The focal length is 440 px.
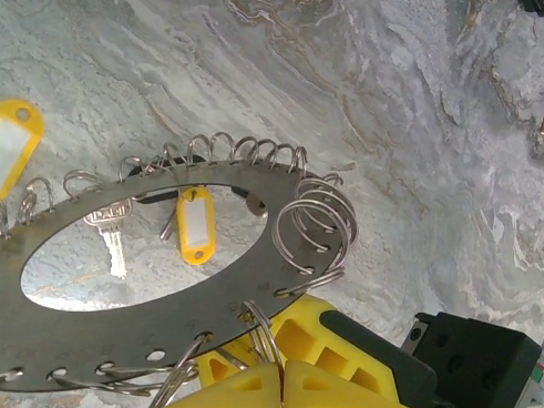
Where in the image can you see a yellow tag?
(195,226)

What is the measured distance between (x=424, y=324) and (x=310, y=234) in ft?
0.219

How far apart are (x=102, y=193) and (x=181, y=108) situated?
6.2cm

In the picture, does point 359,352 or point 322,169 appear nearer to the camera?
point 359,352

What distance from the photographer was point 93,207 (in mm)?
213

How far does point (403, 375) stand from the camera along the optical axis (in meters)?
0.122

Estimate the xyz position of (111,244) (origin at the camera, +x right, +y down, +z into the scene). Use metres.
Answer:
(-0.087, 0.022, 0.233)

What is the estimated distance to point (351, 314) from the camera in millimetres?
356

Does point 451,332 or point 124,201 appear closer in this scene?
point 451,332

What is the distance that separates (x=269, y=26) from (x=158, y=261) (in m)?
0.151

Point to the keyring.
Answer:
[112, 334]

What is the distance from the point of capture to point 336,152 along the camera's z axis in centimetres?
30.7

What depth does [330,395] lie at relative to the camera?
7.3 centimetres

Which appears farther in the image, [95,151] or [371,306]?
[371,306]

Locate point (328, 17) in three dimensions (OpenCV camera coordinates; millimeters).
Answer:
(36, -118, 279)

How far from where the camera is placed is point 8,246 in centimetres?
19.3

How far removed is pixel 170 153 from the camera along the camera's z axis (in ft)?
0.787

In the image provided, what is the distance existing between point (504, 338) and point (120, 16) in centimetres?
21.3

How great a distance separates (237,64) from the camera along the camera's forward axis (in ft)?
0.827
